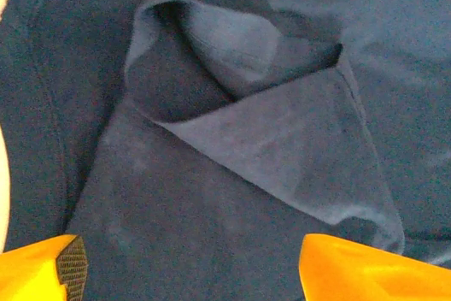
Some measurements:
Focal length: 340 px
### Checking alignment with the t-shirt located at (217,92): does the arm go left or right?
It's right for the t-shirt located at (217,92).

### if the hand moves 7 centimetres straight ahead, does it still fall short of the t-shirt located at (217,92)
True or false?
True

